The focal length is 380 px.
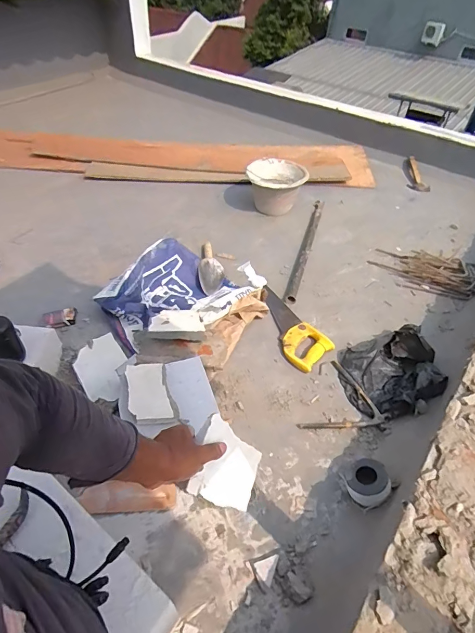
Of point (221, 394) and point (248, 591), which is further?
point (221, 394)

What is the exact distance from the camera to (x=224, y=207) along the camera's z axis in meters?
1.630

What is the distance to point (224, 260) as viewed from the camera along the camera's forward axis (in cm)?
137.8

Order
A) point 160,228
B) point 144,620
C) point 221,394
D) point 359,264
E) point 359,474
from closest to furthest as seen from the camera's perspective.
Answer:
1. point 144,620
2. point 359,474
3. point 221,394
4. point 359,264
5. point 160,228

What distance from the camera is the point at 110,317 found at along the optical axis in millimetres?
1133

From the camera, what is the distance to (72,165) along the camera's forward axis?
5.831 feet

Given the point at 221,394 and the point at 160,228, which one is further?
the point at 160,228

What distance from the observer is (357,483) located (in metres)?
0.802

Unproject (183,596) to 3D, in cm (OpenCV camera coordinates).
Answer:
(-9.9, 51.2, 70.9)

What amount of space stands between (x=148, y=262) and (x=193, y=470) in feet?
2.498

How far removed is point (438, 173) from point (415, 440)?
1427mm

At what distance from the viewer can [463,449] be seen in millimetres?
739

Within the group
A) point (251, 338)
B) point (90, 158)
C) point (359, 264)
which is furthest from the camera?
point (90, 158)

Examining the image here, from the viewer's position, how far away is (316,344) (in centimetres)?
109.5

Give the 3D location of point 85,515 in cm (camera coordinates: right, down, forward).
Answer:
(-24.1, 31.4, 60.4)

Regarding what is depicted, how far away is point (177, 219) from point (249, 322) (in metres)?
0.687

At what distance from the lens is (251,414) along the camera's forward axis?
963mm

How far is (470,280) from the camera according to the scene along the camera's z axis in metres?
1.277

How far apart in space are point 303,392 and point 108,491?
51.5 cm

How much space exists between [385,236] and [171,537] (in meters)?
1.276

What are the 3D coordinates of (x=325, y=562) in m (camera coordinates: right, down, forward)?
(0.166, 0.462, 0.737)

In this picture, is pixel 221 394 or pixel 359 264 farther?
pixel 359 264

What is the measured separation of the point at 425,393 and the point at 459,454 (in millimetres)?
233
